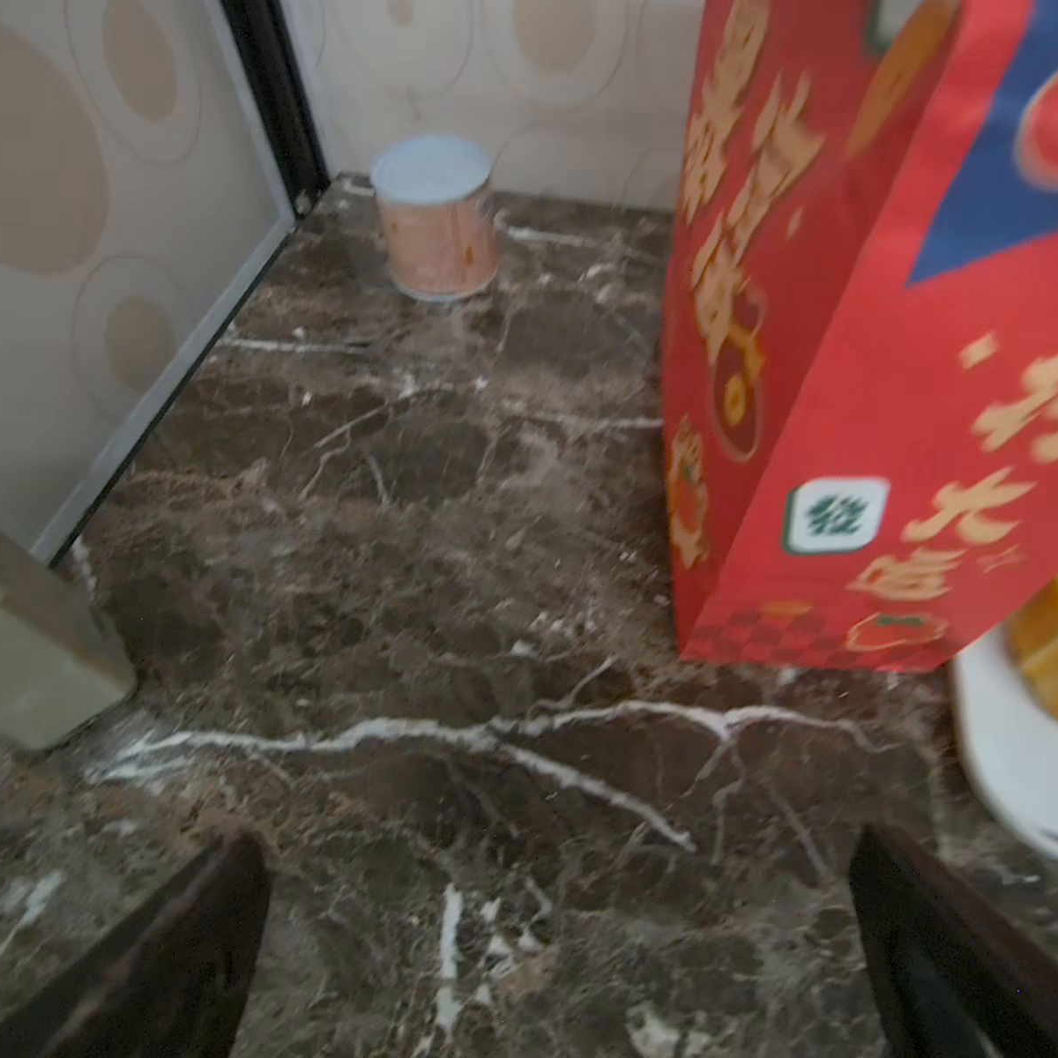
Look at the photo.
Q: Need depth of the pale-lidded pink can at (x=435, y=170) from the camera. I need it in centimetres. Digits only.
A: 36.6
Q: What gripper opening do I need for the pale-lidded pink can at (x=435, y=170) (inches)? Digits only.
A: 2.7
